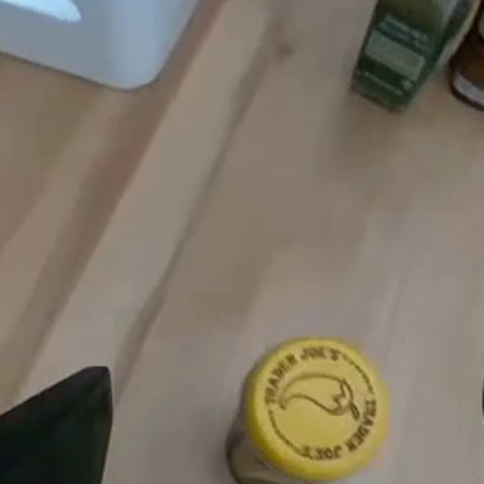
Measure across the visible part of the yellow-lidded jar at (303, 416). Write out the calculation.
Physical size ~ 4.6 cm
Edges: (276, 348), (329, 481)
Size in the image = sqrt((329 - 276)**2 + (481 - 348)**2) = 143 px
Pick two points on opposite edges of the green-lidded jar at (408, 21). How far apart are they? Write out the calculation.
Physical size ~ 4.6 cm
Edges: (376, 9), (452, 38)
Size in the image = sqrt((452 - 376)**2 + (38 - 9)**2) = 81 px
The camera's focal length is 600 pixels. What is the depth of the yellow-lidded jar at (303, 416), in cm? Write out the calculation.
Depth = focal length * physical size / size in the image = 600 * 4.6 / 143 = 19.3 cm
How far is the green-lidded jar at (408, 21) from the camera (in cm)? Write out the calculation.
Depth = focal length * physical size / size in the image = 600 * 4.6 / 81 = 34.1 cm
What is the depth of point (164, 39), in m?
0.363
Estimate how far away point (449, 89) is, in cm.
39.8
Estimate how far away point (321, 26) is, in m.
0.415
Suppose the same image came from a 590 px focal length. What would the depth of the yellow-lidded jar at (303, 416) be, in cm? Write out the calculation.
Depth = focal length * physical size / size in the image = 590 * 4.6 / 143 = 19.0 cm
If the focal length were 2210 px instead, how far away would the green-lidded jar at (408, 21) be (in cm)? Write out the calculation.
Depth = focal length * physical size / size in the image = 2210 * 4.6 / 81 = 125.5 cm
